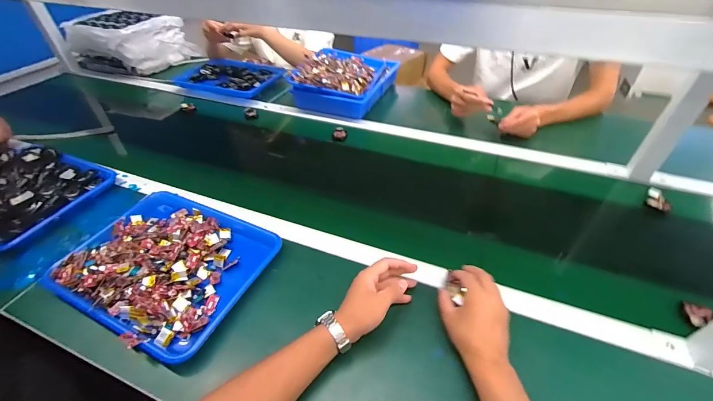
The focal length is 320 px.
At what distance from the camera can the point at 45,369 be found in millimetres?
573

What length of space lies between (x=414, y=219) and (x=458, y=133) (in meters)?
0.498

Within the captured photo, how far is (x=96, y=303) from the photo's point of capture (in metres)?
0.500

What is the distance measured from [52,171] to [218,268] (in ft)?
1.655

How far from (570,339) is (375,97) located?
0.759 metres

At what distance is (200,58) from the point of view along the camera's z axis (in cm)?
132.6

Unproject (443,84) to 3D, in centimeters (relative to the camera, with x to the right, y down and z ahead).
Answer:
(27.4, -36.6, 101.9)

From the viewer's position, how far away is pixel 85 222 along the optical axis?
0.655m

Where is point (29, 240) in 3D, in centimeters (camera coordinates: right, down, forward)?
(-60.2, 7.3, 59.6)

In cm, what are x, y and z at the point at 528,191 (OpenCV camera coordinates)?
(63.7, -3.3, 120.5)

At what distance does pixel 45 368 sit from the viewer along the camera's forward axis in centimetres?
57.3

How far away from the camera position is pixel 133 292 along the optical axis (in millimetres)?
498

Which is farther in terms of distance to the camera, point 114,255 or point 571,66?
point 571,66

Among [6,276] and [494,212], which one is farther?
[494,212]

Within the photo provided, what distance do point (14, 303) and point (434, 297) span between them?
67.7 cm

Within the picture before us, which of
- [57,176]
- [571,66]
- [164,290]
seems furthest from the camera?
[571,66]

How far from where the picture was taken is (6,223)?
2.003 ft

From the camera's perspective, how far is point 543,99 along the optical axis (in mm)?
1035

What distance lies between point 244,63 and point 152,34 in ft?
1.110

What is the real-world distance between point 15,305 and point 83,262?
12.6cm

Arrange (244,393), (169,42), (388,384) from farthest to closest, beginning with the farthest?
(169,42)
(388,384)
(244,393)

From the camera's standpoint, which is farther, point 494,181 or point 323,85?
point 494,181

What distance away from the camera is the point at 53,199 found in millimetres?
651
